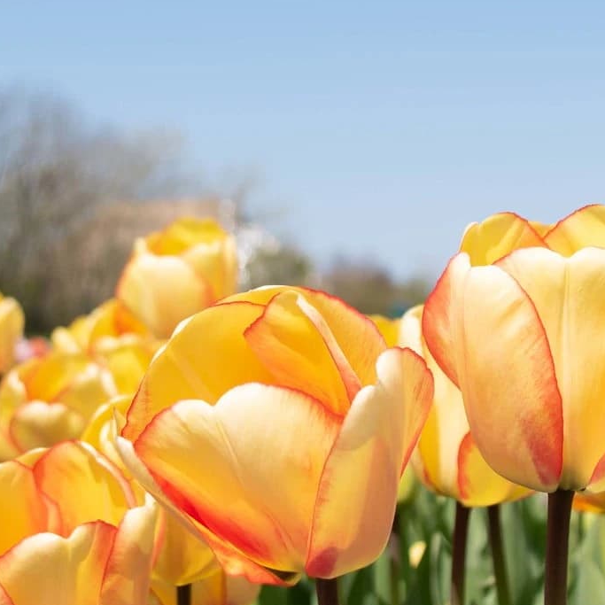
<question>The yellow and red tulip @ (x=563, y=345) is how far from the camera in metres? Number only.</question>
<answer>0.477</answer>
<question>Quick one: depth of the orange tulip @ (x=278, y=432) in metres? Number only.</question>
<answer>0.460</answer>
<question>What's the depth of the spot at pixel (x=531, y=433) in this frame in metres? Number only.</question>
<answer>0.474</answer>
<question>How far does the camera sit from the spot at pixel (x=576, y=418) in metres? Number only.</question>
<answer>0.478</answer>
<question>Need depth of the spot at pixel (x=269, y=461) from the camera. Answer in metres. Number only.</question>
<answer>0.462</answer>
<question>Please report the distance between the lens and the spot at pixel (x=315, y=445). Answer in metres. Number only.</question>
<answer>0.462</answer>
